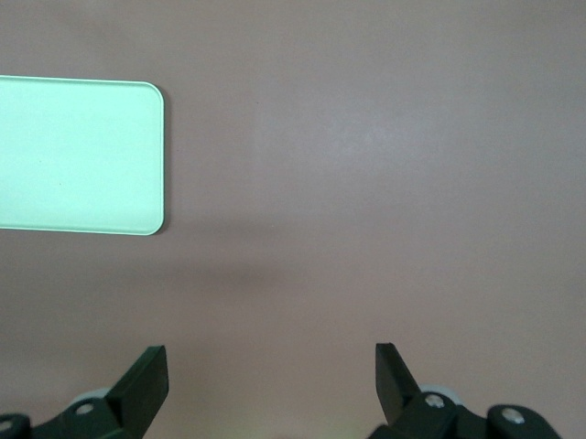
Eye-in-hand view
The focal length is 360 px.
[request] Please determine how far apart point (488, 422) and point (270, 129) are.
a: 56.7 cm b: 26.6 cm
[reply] a
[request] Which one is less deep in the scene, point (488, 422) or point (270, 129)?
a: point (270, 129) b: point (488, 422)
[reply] b
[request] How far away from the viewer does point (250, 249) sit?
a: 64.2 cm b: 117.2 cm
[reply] a
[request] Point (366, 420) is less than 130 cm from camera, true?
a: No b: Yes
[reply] b
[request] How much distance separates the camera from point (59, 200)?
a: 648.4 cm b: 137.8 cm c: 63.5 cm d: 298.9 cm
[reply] c
